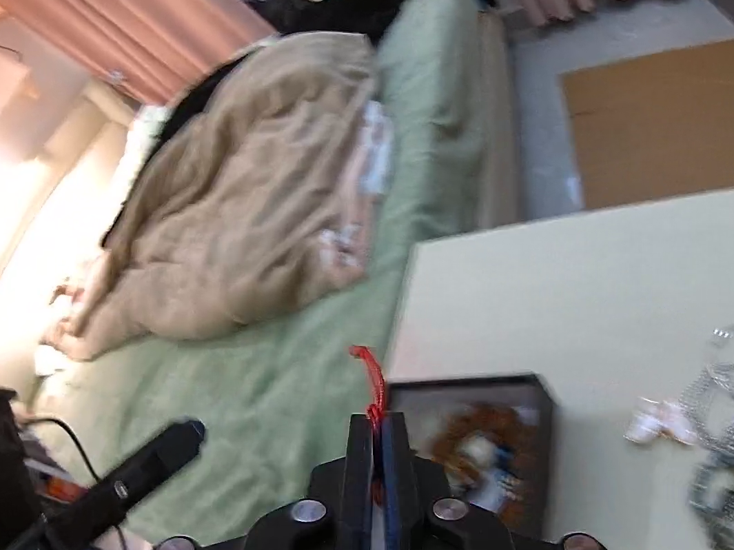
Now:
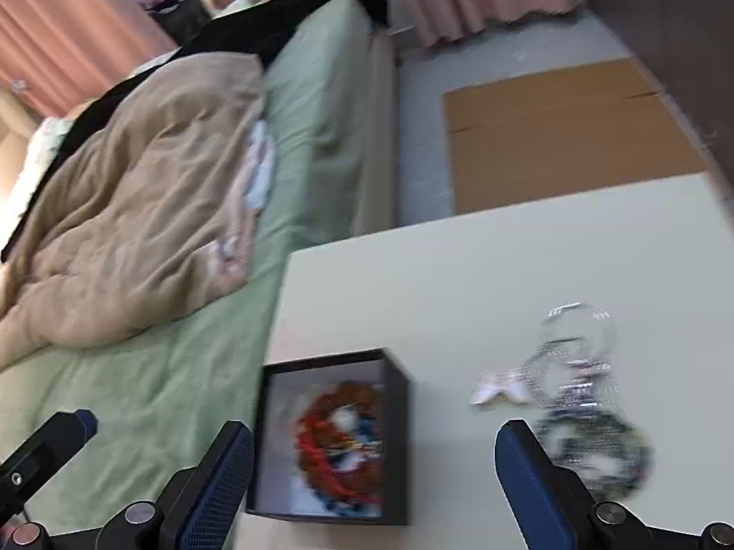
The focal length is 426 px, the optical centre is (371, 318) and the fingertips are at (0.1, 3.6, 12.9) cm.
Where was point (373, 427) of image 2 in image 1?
[513, 462]
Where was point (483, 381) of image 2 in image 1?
[643, 413]
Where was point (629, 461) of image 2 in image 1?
out of view
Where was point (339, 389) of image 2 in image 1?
[474, 413]
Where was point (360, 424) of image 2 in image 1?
[498, 456]
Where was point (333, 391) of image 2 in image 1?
[466, 414]
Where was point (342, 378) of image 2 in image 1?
[479, 399]
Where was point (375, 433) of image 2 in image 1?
[514, 469]
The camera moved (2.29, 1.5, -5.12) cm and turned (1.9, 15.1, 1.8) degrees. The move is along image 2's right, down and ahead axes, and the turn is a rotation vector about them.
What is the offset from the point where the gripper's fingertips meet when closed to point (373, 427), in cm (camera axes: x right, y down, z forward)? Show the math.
In image 1: (513, 462)
Lens distortion: too large to triangulate
Estimated depth ≈ 30.4 cm
Right of the camera ≈ 0.2 cm
Down from the camera ≈ 8.0 cm
From the fingertips = (right, down, depth) - fingertips = (0.2, 8.0, 30.4) - (0.1, 3.6, 12.9) = (0.1, 4.4, 17.5) cm
Between the fingers? no
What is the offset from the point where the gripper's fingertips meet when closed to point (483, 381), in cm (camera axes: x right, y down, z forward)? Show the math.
In image 1: (643, 413)
Lens distortion: too large to triangulate
Estimated depth ≈ 30.1 cm
Right of the camera ≈ 8.2 cm
Down from the camera ≈ 4.6 cm
From the fingertips = (right, down, depth) - fingertips = (8.2, 4.6, 30.1) - (0.1, 3.6, 12.9) = (8.1, 1.0, 17.2) cm
Between the fingers? no
